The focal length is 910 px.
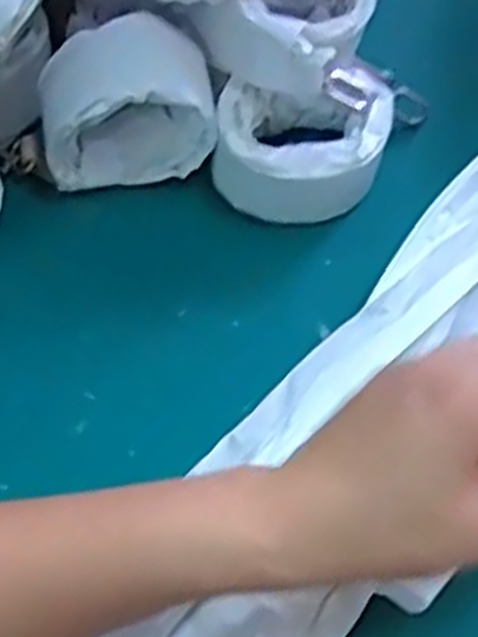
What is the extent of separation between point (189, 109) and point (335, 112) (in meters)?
0.109

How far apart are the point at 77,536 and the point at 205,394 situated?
0.208m

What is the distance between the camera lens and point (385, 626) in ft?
1.423

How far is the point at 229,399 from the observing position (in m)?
0.509

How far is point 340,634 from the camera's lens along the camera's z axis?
1.271 ft

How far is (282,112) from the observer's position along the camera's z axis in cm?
57.7

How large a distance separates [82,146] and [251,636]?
0.312 m

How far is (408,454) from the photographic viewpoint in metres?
0.304

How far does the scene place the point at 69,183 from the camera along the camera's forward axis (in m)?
0.552

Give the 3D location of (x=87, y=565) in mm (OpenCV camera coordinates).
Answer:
(-52, 85, 299)

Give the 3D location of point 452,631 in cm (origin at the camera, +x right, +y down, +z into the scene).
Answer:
(10.3, 15.2, 43.6)

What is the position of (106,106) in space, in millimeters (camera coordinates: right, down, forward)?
(-73, -114, 504)

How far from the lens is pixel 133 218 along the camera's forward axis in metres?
0.557

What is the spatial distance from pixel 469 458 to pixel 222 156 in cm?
30.4

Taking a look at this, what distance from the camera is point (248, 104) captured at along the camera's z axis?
54.9 cm

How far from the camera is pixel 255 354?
0.520 metres

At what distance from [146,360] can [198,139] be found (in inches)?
5.42
